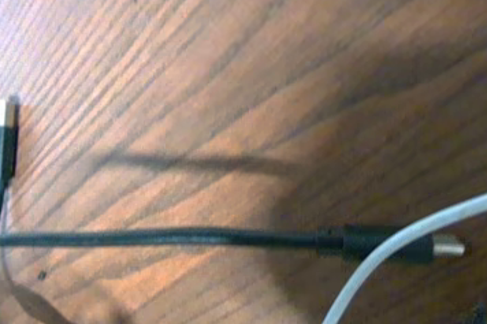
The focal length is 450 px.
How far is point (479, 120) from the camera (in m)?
0.101
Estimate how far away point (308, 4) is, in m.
0.126
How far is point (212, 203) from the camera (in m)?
0.149
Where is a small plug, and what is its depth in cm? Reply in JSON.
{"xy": [3, 153], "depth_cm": 22.3}
